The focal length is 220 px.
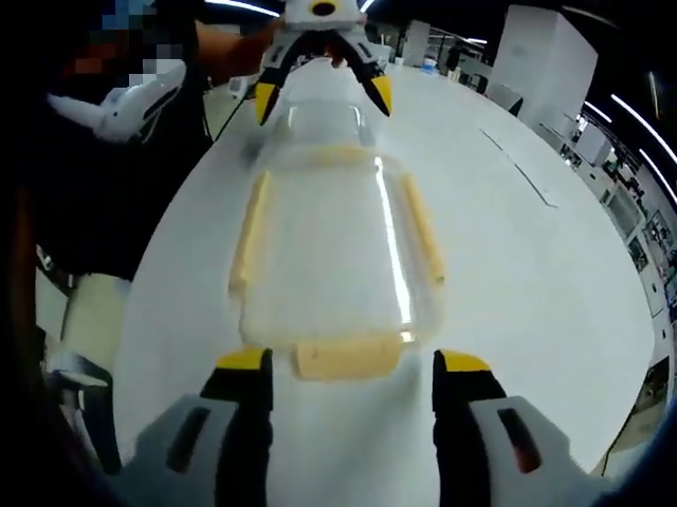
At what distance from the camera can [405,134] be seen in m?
0.324

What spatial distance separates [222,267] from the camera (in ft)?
0.522

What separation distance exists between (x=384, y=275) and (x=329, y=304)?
4.7 cm

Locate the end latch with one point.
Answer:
(346, 359)

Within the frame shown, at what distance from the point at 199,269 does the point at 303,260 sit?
91 millimetres

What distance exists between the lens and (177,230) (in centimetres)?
17.6

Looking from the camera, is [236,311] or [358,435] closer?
[358,435]

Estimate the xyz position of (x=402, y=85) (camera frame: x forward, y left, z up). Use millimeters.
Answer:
(646, -201, 655)

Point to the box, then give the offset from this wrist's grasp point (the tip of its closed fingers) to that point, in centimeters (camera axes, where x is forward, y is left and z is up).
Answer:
(333, 254), offset (4.6, 2.4, 5.8)

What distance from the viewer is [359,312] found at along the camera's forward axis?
14.8cm

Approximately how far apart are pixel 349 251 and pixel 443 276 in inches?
3.09

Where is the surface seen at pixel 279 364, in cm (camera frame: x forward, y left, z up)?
(12.3, 4.4, -6.7)

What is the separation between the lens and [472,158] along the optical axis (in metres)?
0.308

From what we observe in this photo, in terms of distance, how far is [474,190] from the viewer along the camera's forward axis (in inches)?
9.83

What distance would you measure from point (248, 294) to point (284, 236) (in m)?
0.058

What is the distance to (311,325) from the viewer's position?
0.458 ft

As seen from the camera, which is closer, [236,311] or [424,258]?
[236,311]

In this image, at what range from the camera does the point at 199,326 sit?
129 millimetres

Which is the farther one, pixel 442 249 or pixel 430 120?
pixel 430 120
